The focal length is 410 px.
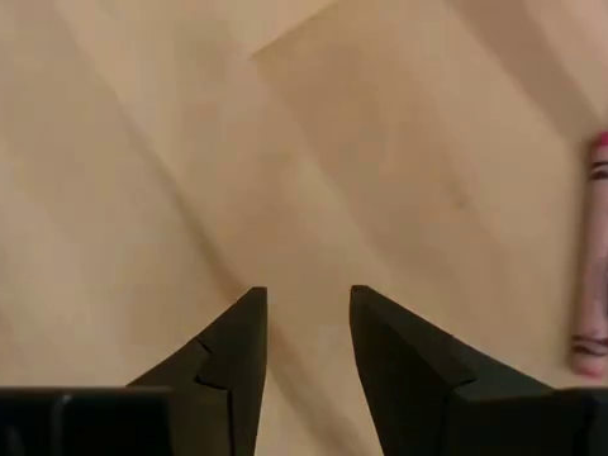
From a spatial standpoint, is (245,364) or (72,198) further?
(72,198)

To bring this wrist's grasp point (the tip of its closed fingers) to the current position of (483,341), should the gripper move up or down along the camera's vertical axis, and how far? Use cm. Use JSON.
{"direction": "down", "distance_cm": 2.0}

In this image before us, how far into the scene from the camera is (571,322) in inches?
5.88

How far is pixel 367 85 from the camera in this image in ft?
0.471

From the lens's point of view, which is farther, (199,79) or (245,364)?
(199,79)

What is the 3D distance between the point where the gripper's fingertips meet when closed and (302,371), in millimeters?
44

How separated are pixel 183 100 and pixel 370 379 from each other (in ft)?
0.348

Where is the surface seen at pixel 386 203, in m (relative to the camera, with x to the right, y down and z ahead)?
(0.028, -0.009, 0.144)

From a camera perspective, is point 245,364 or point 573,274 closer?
point 245,364

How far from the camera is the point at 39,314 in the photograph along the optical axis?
0.437 feet

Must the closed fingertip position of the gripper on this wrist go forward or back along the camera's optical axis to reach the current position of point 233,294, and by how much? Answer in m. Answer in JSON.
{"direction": "forward", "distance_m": 0.029}

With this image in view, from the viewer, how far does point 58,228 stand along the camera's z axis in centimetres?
13.4

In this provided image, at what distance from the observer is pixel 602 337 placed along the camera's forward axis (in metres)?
0.148

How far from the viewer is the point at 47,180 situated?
0.134 metres

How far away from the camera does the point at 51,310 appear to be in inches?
5.26

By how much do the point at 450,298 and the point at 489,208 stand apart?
0.034 metres

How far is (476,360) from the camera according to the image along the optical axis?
0.068m

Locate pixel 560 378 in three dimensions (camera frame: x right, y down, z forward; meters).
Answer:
(0.089, 0.052, 0.149)

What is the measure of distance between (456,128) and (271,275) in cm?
8.2

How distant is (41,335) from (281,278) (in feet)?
0.278

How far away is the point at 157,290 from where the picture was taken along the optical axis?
0.137 meters

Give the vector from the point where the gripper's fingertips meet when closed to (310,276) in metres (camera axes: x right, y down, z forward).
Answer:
(0.000, -0.002, 0.032)

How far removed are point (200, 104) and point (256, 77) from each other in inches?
0.83

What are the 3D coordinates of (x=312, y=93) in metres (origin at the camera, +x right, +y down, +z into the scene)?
(0.003, -0.046, 0.142)
